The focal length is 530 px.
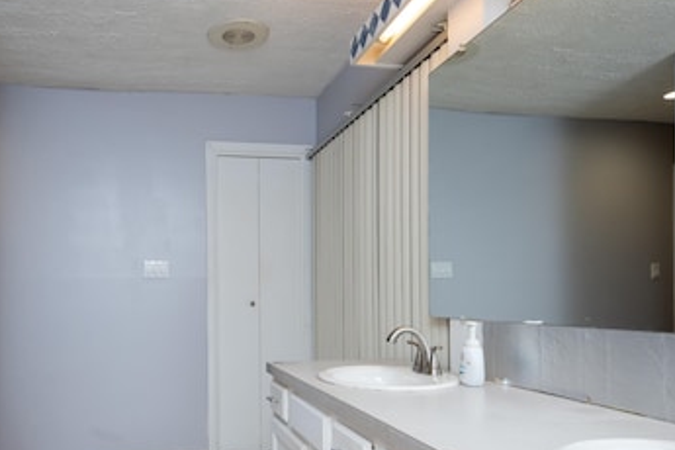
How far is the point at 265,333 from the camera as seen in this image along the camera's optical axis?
3.40 m

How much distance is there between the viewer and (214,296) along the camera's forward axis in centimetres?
328

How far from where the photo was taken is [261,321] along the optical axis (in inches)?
134

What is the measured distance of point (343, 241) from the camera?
2.92m

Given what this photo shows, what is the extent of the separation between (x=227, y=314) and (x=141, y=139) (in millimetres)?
1227

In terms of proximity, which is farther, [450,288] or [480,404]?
[450,288]

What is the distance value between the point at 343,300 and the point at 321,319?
0.43 m

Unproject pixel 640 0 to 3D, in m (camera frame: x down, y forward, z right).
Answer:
(-0.44, 1.27, 0.59)

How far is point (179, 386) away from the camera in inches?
124

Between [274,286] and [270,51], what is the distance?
1.43 meters

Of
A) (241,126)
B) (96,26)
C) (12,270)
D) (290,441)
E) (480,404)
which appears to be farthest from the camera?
(241,126)

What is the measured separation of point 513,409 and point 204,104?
2782 mm

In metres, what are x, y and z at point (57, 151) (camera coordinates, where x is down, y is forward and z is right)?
(-0.45, 3.04, -1.70)

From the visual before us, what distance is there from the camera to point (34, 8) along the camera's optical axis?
2243mm

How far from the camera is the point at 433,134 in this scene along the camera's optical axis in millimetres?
2003

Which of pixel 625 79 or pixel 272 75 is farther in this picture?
pixel 272 75

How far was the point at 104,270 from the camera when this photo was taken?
3071 mm

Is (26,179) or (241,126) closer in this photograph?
(26,179)

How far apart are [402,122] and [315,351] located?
1671 millimetres

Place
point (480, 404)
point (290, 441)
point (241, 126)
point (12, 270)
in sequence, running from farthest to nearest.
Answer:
point (241, 126) → point (12, 270) → point (290, 441) → point (480, 404)

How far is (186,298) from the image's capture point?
323 centimetres

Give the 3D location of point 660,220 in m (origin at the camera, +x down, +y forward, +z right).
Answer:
(0.00, 1.20, 0.62)

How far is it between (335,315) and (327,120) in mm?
1221
